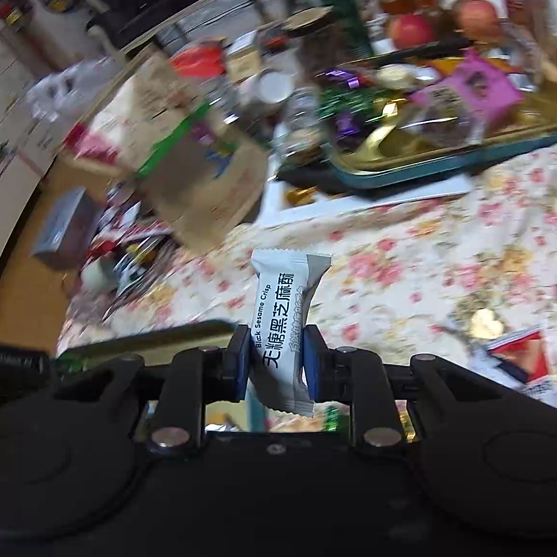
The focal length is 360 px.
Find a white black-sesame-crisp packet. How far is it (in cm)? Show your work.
Position in the image: (290, 276)
Endpoints: (272, 408), (292, 250)
Size in the image = sqrt((292 - 272)**2 + (408 - 250)**2) = 159 px
True size ~ 6.0 cm
Distance from the camera = focal length * true size / size in the image = 360 * 6.0 / 159 = 13.6 cm
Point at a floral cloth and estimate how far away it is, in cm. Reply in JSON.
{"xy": [553, 236], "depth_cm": 25.8}
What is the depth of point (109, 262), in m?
0.465
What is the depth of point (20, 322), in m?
1.182
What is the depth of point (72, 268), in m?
0.505
